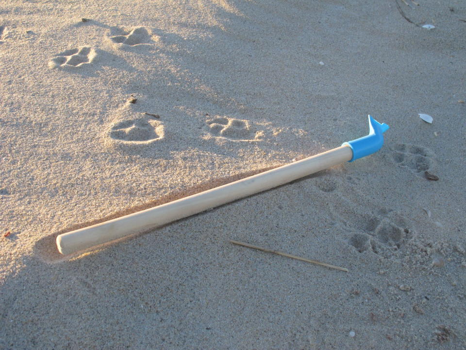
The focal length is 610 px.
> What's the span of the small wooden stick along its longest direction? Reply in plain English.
The physical length of the small wooden stick comes to roughly 5.7 inches.
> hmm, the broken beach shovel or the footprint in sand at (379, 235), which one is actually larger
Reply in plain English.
When the broken beach shovel is compared to the footprint in sand at (379, 235), the one with the greater longest dimension is the broken beach shovel.
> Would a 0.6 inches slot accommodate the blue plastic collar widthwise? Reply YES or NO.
NO
